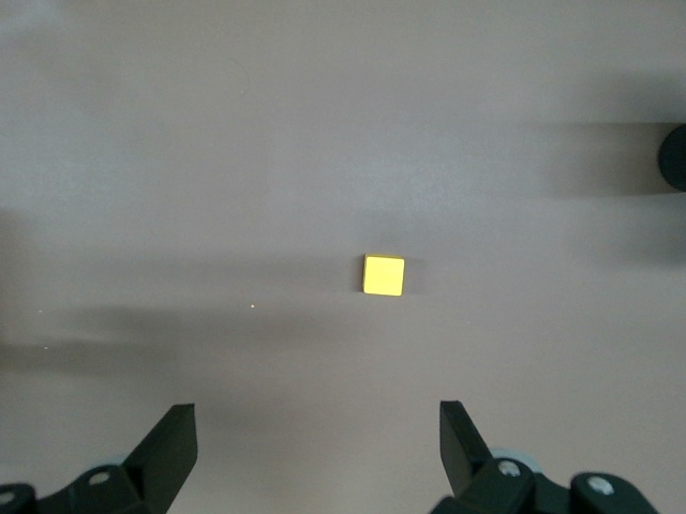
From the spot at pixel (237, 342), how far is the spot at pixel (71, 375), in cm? about 25.6 cm
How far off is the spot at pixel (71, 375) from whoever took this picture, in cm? about 61.1 cm
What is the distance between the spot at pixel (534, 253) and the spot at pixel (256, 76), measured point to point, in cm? about 45.7 cm
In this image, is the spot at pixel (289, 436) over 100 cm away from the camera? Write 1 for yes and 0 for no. 0
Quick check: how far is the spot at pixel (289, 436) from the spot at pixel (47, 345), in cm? about 38.2 cm
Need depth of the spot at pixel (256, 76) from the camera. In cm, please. about 56.4 cm
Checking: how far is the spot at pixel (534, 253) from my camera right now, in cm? about 58.4 cm
